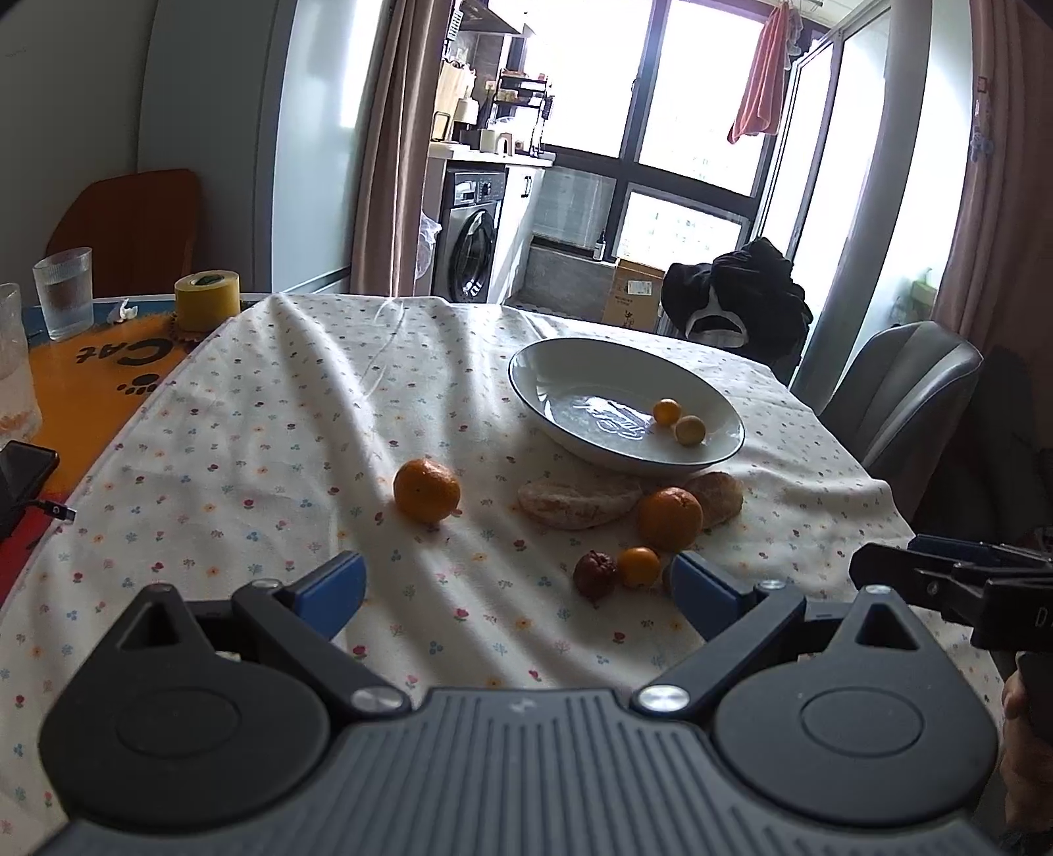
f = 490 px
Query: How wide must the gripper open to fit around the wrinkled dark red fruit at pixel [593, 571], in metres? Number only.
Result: 0.027
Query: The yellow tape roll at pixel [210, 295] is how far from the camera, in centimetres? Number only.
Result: 43.8
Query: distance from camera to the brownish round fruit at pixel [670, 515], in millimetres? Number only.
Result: 292
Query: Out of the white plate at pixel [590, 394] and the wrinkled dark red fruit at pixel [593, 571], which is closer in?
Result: wrinkled dark red fruit
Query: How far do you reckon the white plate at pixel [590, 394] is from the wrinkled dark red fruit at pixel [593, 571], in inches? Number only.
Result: 8.8
